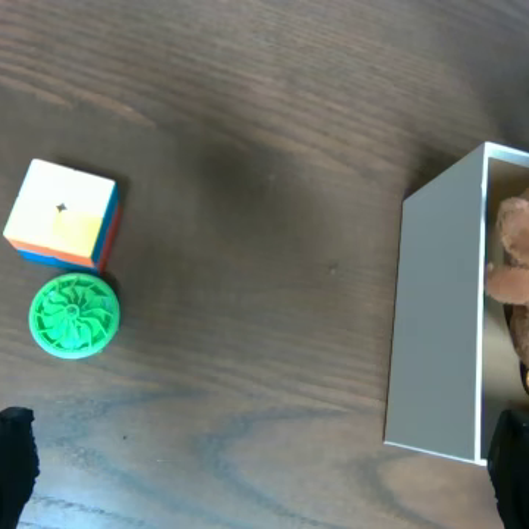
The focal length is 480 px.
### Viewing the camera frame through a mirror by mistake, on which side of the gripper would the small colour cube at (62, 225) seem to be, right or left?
right

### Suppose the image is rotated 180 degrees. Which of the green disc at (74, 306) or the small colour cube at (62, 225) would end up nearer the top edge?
the green disc

